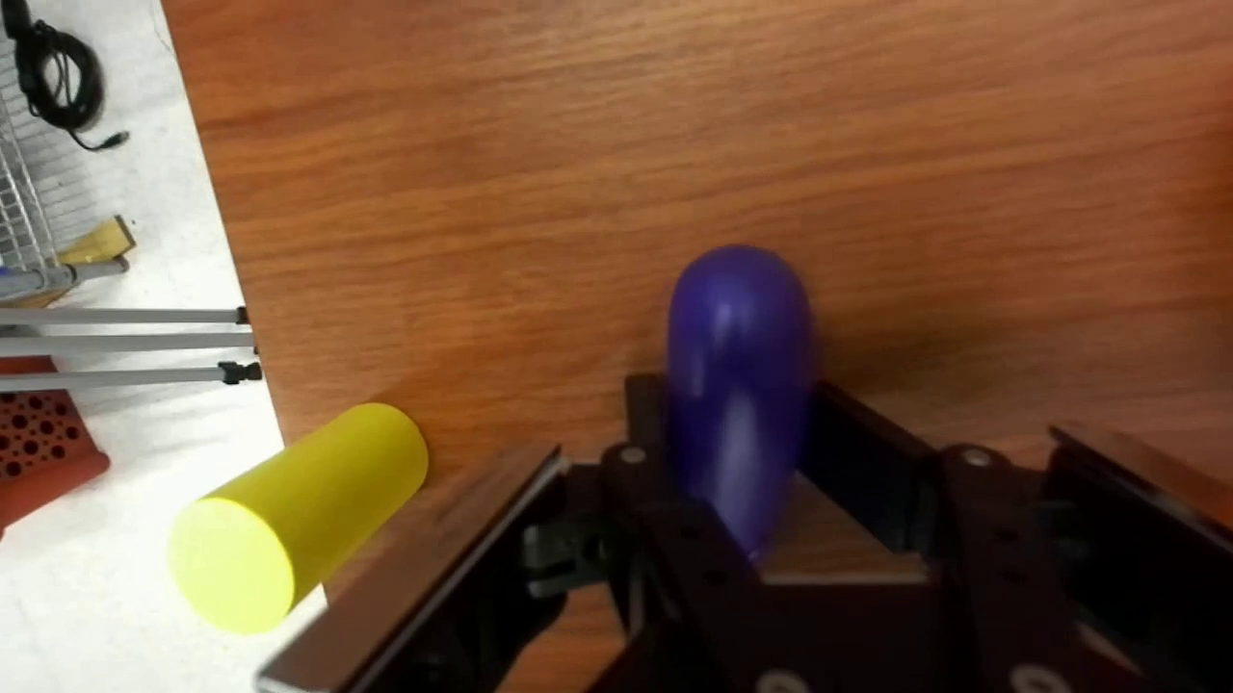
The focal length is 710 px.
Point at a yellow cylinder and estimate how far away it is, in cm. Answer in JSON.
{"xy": [267, 535], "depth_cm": 13.9}
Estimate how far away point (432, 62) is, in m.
0.18
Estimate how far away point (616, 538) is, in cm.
9.7
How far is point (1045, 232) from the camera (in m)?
0.16
